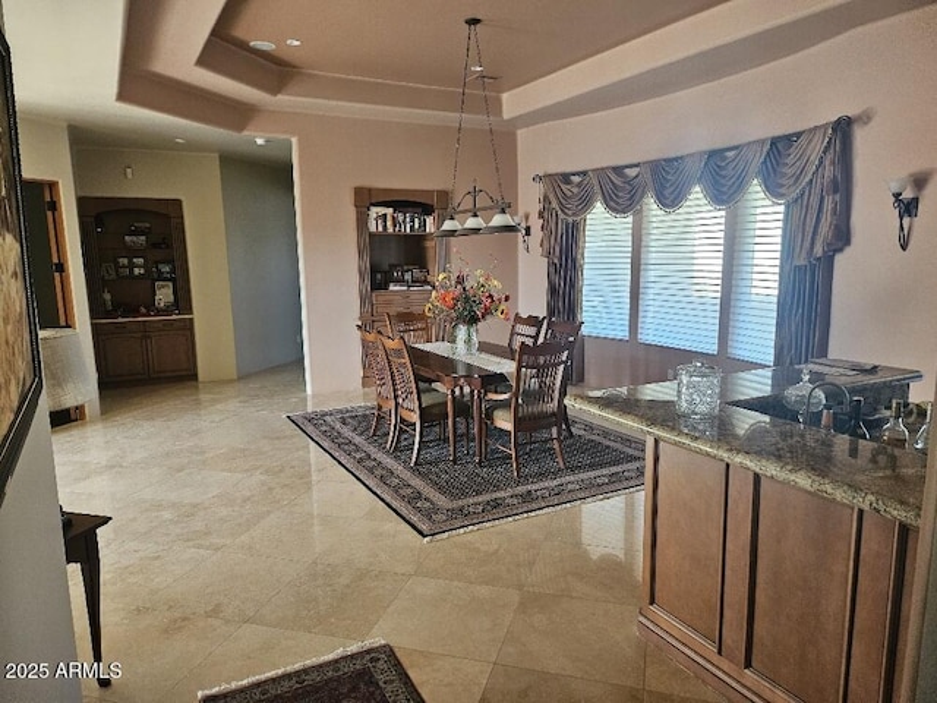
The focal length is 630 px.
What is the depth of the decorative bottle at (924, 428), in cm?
212.6
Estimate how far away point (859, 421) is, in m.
2.562
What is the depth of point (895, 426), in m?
2.287
